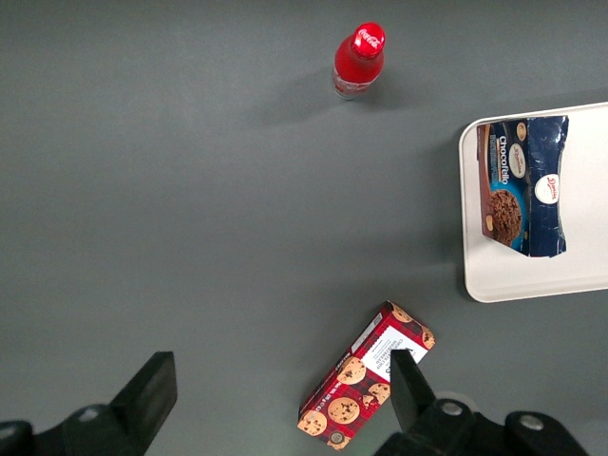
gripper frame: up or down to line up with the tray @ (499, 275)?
down
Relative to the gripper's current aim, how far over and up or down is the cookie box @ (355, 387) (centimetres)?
8.1 cm to the right / 21.3 cm down
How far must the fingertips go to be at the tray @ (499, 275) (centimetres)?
44.4 cm
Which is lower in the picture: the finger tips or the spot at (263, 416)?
the spot at (263, 416)
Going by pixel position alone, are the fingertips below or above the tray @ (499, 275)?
below
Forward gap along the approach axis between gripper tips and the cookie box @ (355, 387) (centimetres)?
30.9 cm
